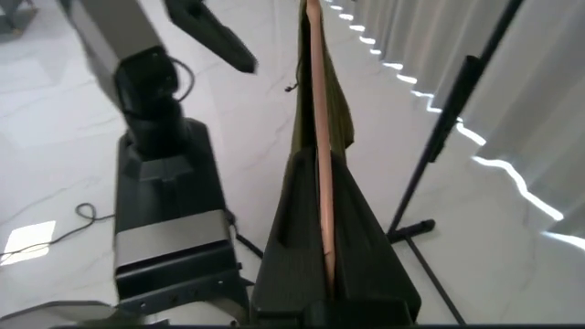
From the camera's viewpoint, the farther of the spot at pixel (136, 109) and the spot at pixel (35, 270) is the spot at pixel (35, 270).
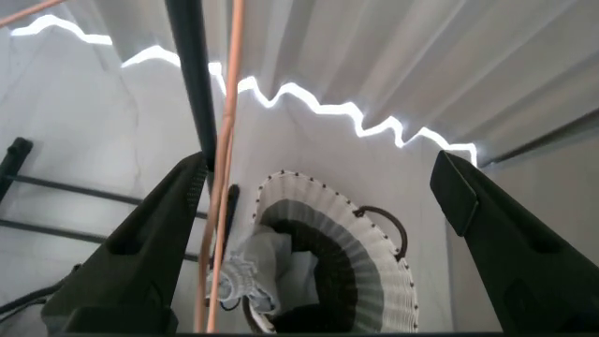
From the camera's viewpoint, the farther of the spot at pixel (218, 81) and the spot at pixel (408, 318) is the spot at pixel (218, 81).
